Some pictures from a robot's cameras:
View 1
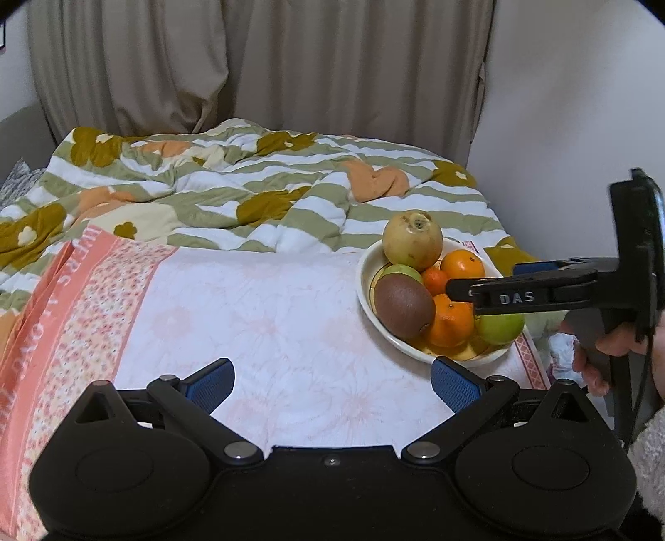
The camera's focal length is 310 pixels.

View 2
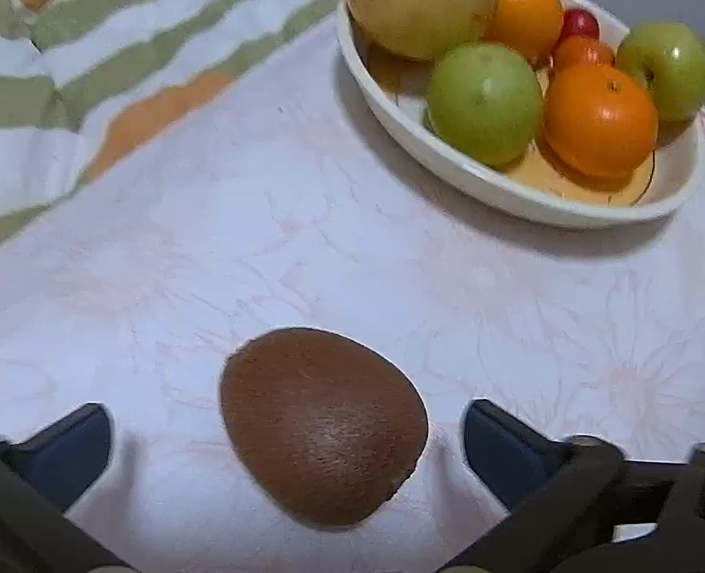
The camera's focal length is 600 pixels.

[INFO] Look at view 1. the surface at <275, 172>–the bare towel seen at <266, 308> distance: 69.1 cm
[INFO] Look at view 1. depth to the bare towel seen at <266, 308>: 33.5 cm
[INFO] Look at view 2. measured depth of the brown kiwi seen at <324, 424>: 15.2 cm
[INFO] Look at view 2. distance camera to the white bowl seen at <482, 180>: 21.9 cm
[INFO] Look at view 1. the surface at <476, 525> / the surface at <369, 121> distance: 149.2 cm
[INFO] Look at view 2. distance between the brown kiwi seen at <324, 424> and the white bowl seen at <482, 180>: 11.4 cm
